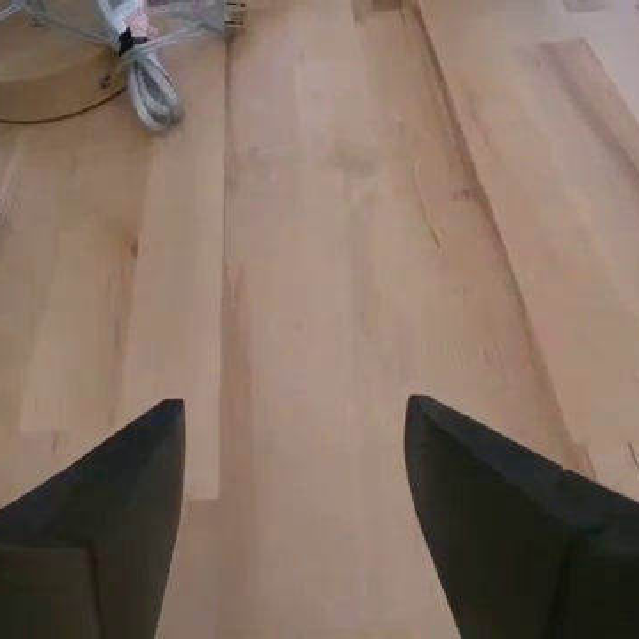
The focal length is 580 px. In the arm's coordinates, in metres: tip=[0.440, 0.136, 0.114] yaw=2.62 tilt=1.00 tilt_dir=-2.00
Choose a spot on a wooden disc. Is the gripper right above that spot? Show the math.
Wooden disc: at (66, 71)
Spot straight below the gripper: (321, 574)
Gap right in the picture ≈ -0.136 m
Gap up in the picture ≈ 0.290 m
Picture right, in the arm's axes = (cos(yaw), sin(yaw)) = (cos(2.62), sin(2.62)) = (-0.867, 0.498)
Picture up, in the arm's axes = (-sin(yaw), cos(yaw)) = (-0.498, -0.867)
Move = gap right × picture right + gap up × picture up = -0.136 × (-0.867, 0.498) + 0.290 × (-0.498, -0.867) = (-0.027, -0.319) m
Goal = tip + move = (0.440, 0.136) + (-0.027, -0.319) = (0.413, -0.183) m
Length of the move = √((-0.027)² + (-0.319)²) = 0.320 m
Lined up (within 0.02 m)? 0.320 ≥ 0.02, so no
